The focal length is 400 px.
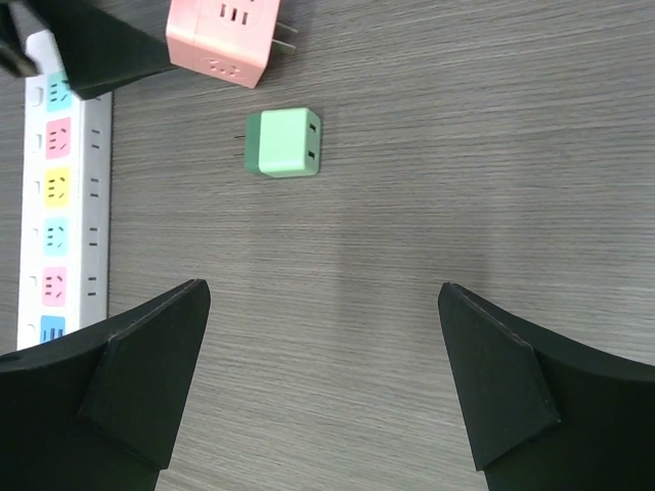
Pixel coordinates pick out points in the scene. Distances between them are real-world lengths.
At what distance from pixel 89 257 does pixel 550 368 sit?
0.354 m

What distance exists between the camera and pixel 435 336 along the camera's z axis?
236 millimetres

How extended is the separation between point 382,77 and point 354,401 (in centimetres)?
20.8

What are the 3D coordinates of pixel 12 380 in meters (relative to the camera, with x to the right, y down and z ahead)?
(-0.047, 0.020, 0.058)

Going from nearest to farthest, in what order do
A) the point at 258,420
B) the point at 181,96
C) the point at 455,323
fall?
1. the point at 455,323
2. the point at 258,420
3. the point at 181,96

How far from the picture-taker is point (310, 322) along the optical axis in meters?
0.269

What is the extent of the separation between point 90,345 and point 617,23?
0.270m

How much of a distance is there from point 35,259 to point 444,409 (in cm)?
35.1

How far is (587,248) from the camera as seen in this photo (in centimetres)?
20.7

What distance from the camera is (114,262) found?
34.8 cm

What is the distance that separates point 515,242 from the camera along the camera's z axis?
0.221 metres

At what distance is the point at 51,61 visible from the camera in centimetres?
34.5

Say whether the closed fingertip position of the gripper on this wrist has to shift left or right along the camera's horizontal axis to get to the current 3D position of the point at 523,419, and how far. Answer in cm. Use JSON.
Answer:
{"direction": "right", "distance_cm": 4.5}

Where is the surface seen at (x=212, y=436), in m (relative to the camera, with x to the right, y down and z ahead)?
(-0.087, 0.143, 0.298)

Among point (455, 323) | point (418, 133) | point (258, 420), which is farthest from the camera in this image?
point (258, 420)

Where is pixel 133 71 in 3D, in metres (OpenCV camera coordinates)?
(-0.136, -0.121, 0.277)

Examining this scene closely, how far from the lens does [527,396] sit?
0.085 meters

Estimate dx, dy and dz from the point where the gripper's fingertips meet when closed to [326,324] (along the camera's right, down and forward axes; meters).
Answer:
(0.001, 0.035, 0.115)

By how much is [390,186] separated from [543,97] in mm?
97

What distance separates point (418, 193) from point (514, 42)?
0.328 ft

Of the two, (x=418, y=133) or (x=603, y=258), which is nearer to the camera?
(x=603, y=258)

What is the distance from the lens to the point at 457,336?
129 mm

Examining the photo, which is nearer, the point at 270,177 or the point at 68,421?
the point at 68,421

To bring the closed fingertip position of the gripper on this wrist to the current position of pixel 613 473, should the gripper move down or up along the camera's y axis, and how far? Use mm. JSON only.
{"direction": "down", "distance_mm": 18}

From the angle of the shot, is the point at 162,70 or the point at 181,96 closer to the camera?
the point at 162,70

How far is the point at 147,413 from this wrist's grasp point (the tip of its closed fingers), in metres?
0.069

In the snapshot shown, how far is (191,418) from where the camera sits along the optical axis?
30.7 centimetres
